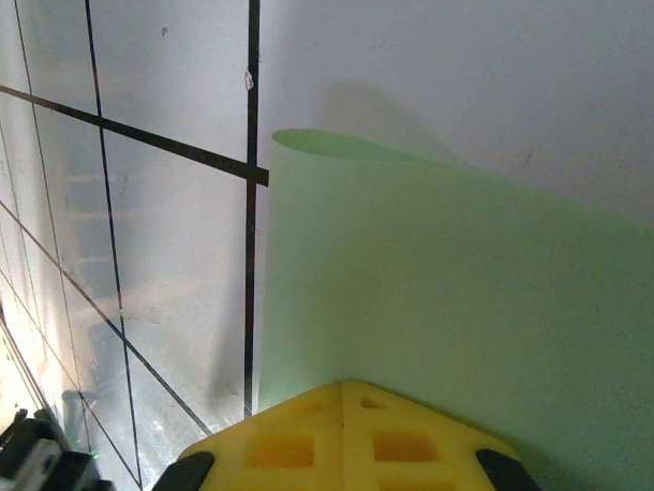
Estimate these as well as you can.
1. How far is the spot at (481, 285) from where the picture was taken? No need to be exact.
64 mm
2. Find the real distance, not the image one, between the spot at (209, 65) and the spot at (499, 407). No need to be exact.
99 mm
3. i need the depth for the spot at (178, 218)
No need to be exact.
135 mm
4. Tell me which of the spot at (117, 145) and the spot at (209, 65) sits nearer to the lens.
the spot at (209, 65)
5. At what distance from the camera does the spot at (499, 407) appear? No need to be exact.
66 mm
